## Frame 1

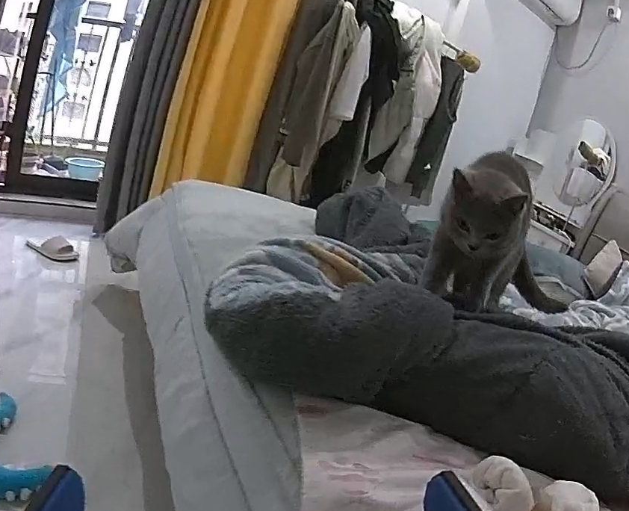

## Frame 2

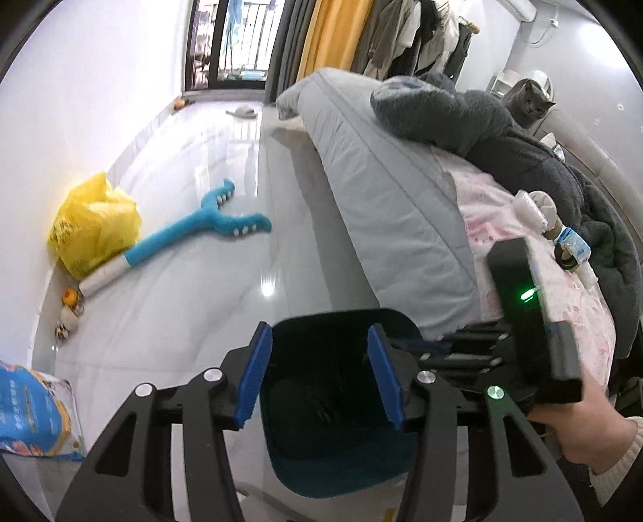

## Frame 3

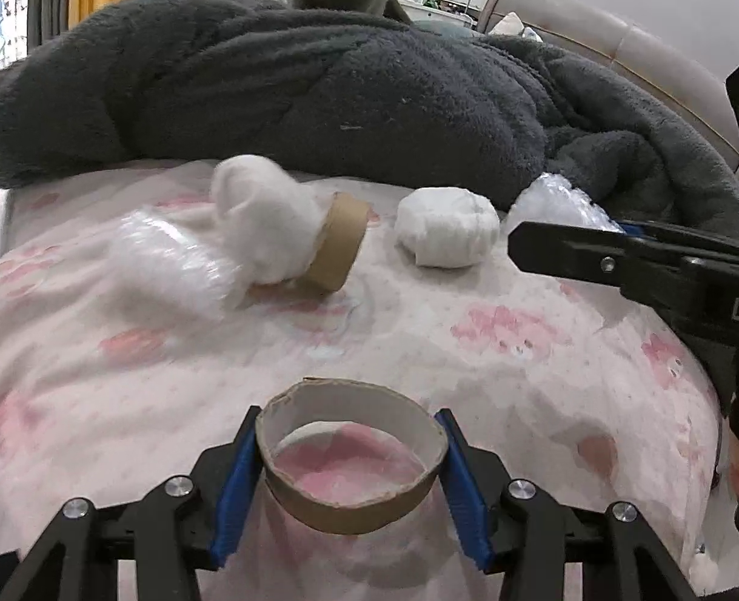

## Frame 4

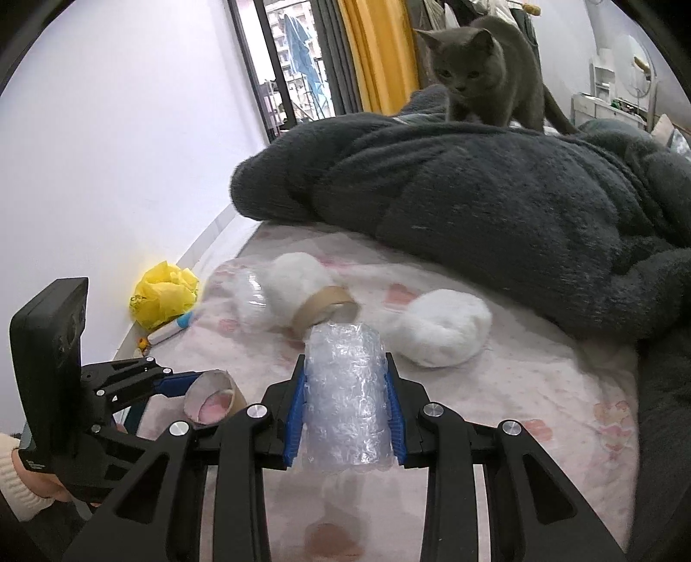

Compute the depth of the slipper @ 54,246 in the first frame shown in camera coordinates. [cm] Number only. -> 152
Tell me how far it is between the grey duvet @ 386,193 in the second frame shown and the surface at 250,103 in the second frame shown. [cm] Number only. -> 170
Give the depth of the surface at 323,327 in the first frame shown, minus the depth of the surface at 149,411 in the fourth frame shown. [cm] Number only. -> 22
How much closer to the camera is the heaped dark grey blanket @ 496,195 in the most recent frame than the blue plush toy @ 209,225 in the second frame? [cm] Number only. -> 50
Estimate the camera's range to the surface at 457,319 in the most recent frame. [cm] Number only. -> 17
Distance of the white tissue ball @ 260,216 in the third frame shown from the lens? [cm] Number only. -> 14
